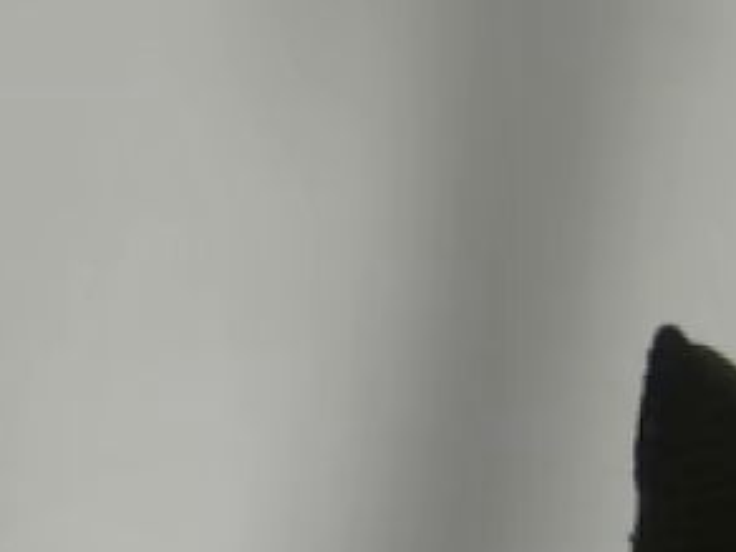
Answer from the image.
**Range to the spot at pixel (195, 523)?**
Approximately 37.1 centimeters.

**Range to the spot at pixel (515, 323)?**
Approximately 37.2 centimeters.

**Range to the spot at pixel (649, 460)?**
Approximately 12.0 centimeters.

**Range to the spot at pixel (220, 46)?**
Approximately 36.5 centimeters.

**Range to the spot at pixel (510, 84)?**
Approximately 36.8 centimeters.

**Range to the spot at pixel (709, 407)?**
Approximately 10.6 centimeters.

